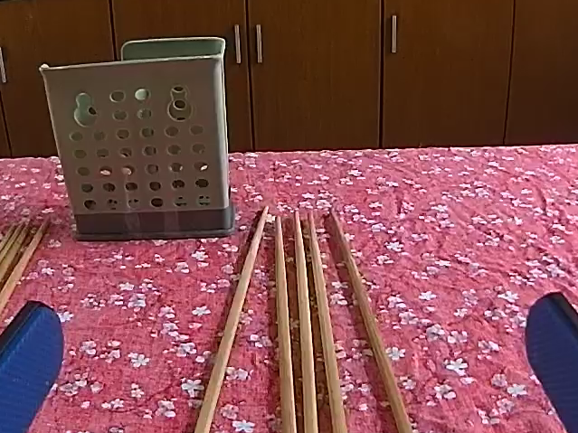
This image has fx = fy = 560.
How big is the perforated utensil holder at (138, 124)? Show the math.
Real size ≈ 15.5 cm
Edges: (132, 41), (142, 237)
Apparent size = √((142 - 132)² + (237 - 41)²) = 196 px
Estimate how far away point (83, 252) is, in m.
0.405
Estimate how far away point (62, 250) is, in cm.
40.8
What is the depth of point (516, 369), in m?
0.279
